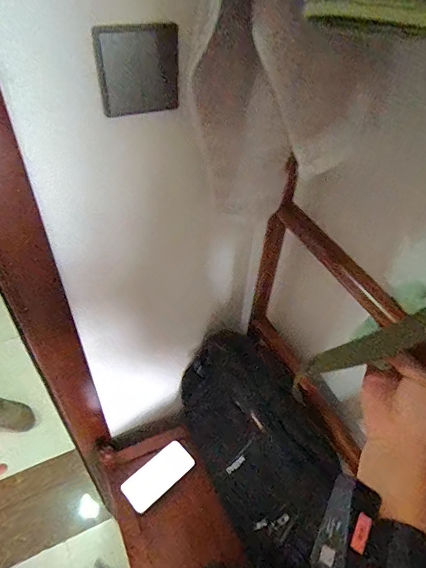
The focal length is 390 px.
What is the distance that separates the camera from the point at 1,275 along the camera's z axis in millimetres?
536

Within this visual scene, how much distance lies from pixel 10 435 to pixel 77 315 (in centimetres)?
88.0

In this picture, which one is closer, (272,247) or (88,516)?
(272,247)

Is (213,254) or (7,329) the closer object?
(213,254)

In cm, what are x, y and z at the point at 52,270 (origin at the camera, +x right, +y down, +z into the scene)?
(-23.8, -2.0, 57.6)

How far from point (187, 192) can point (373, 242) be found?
0.268m

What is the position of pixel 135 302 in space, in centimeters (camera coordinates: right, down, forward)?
(-14.0, 3.3, 70.3)

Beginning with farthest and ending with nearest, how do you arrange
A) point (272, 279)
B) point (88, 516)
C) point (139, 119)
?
point (88, 516), point (272, 279), point (139, 119)

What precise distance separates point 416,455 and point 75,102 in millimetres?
567

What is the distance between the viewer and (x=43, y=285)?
1.943 feet

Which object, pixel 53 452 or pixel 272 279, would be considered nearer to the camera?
pixel 272 279

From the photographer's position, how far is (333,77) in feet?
0.978

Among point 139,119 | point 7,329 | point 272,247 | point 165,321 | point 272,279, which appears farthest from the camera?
point 7,329

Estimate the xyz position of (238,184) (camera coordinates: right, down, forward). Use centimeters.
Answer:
(2.6, -10.0, 39.2)

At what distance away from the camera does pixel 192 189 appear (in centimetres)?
56.0

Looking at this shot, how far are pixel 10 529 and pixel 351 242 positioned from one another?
4.261 feet

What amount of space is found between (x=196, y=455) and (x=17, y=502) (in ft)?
2.381

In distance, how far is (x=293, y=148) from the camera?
34.9cm

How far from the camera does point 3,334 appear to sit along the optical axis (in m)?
1.555

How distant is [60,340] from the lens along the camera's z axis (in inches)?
27.42

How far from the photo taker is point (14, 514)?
1174mm

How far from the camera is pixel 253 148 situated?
1.191ft

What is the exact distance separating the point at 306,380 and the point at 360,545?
0.305m
